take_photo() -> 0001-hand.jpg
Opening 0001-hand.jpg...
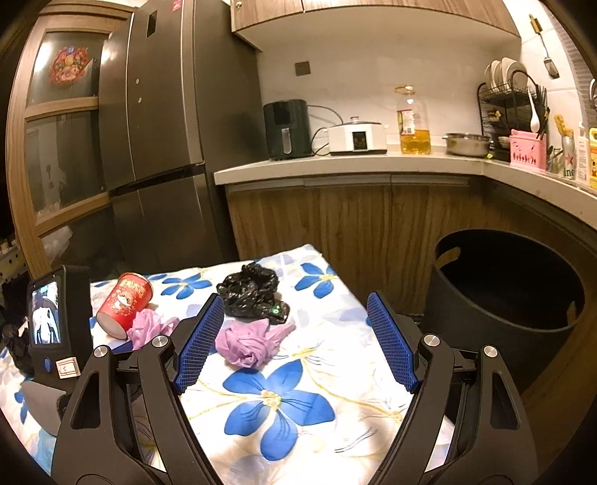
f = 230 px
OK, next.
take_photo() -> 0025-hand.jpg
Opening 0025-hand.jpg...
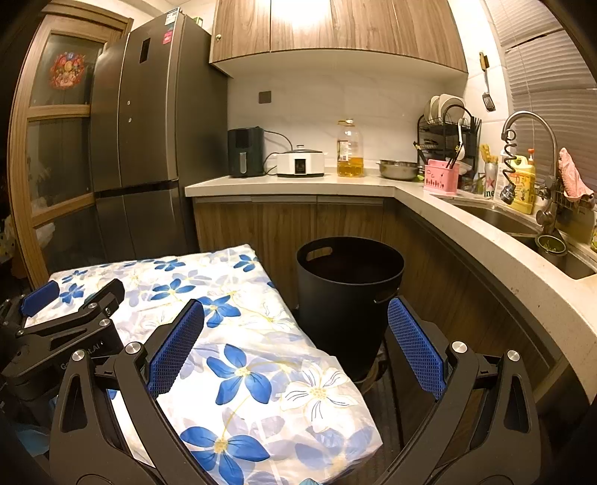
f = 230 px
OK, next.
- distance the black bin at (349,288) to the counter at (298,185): 67.6 cm
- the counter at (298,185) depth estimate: 95.1 cm
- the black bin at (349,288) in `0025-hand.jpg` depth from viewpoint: 35.1 cm
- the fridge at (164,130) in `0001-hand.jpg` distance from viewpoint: 67.1 cm
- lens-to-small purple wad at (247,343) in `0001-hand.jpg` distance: 19.1 cm
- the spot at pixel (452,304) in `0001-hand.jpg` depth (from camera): 15.9 cm
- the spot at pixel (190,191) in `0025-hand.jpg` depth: 101.1 cm
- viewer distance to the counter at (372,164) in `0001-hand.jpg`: 66.0 cm
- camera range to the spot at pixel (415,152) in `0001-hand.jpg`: 89.5 cm
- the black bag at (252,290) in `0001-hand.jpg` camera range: 27.8 cm
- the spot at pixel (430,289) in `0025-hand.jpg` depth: 55.9 cm
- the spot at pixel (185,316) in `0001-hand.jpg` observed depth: 27.1 cm
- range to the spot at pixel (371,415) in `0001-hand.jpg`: 13.8 cm
